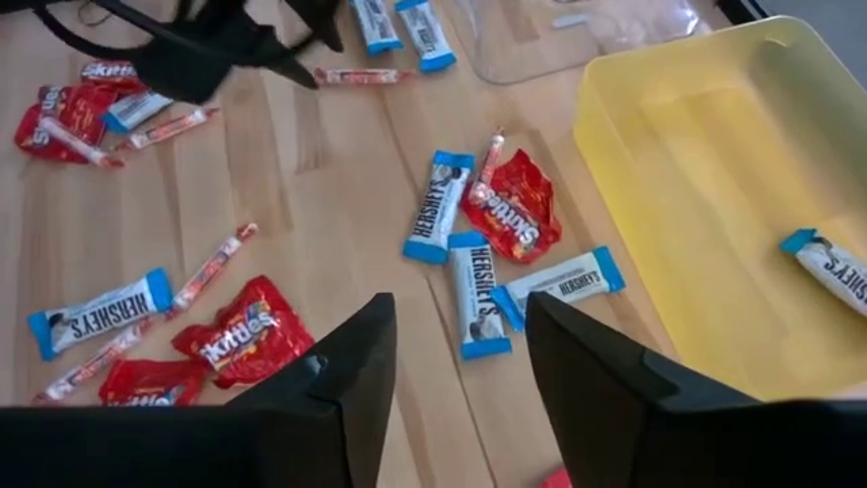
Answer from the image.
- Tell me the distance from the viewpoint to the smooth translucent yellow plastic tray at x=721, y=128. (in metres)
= 0.378
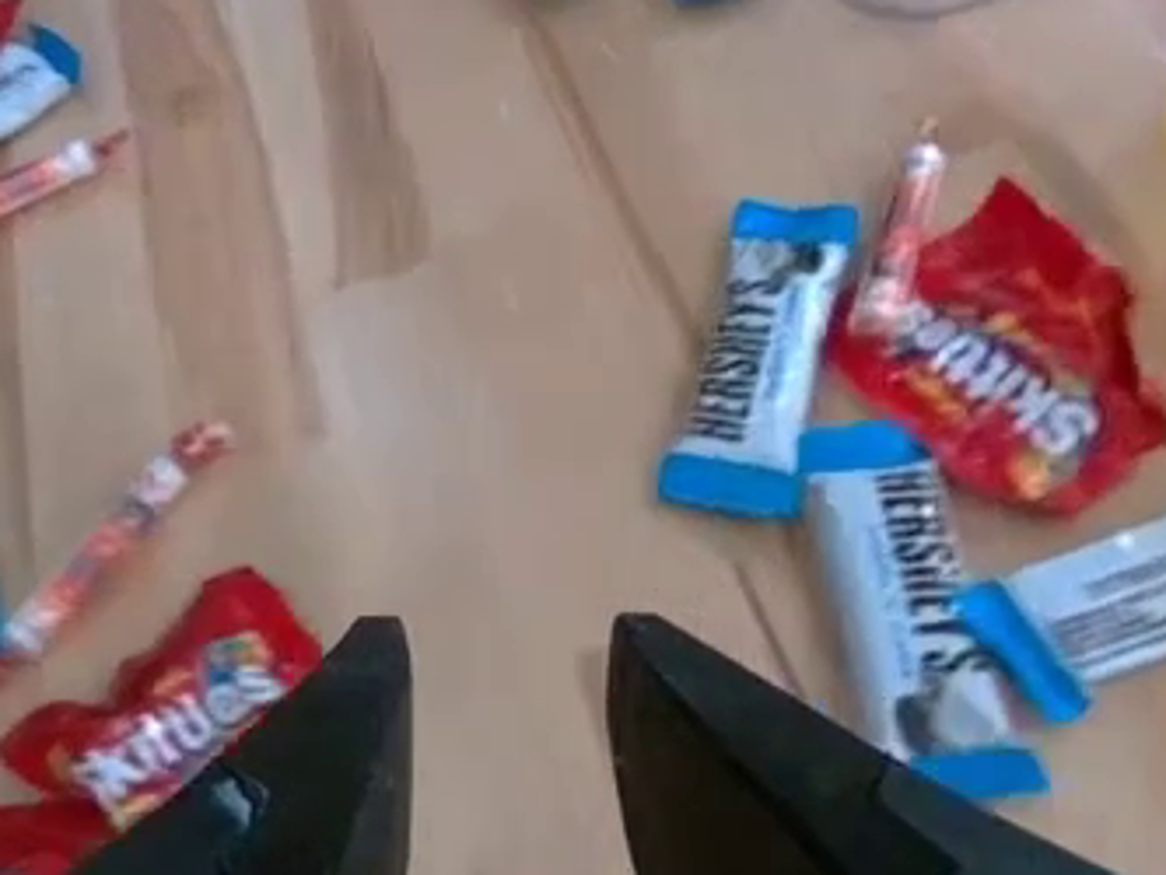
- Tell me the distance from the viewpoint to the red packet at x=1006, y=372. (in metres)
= 0.276
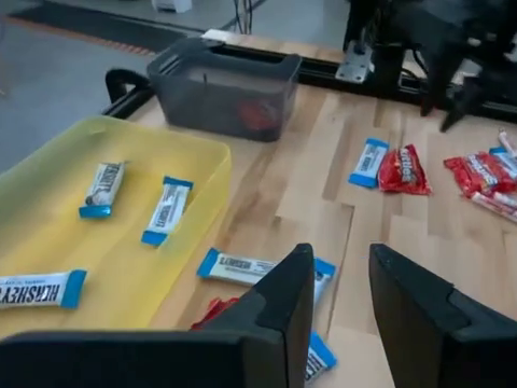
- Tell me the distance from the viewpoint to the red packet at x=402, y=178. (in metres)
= 0.451
